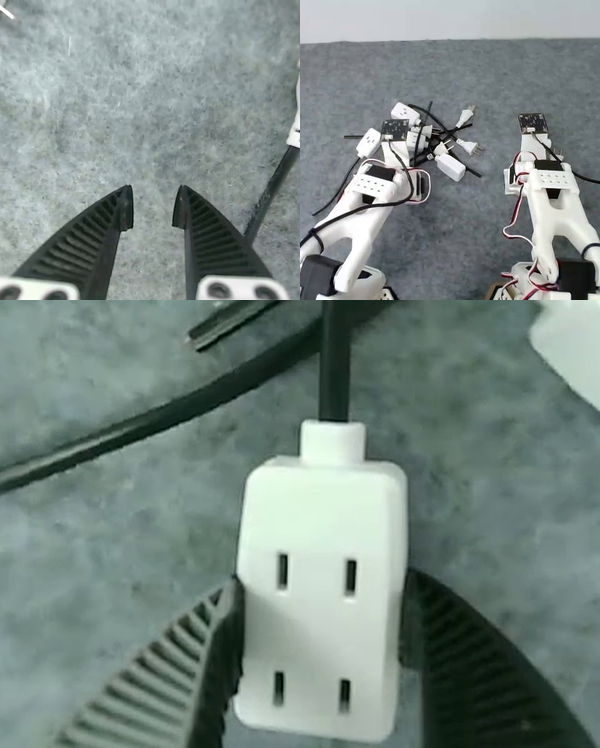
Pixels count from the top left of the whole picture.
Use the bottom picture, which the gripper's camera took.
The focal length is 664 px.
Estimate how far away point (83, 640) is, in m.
0.138
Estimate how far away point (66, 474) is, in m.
0.127
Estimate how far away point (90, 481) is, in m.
0.127
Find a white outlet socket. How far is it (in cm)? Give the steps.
Pixel: (315, 618)
Edge pixels: (309, 734), (331, 423)
Span in the image = √((331 − 309)² + (734 − 423)²) = 312 px
Actual span ≈ 5.6 cm
Depth = focal length × actual span ÷ span in the image = 664 × 5.6 ÷ 312 = 11.9 cm
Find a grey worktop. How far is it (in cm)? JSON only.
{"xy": [40, 610], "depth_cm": 13.5}
